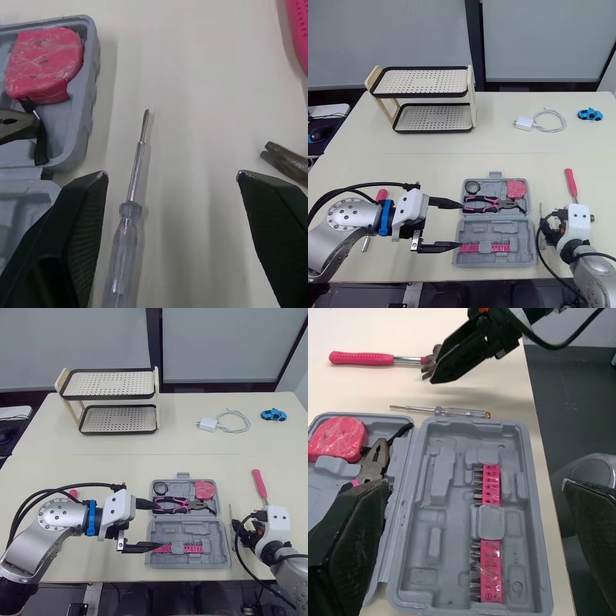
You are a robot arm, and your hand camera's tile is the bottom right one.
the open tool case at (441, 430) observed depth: 28.6 cm
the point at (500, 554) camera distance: 20.5 cm
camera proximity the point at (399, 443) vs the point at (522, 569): the point at (522, 569)
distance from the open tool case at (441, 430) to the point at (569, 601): 20.0 cm
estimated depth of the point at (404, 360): 38.4 cm
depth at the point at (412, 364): 38.9 cm
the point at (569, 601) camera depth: 19.4 cm
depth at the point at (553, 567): 21.0 cm
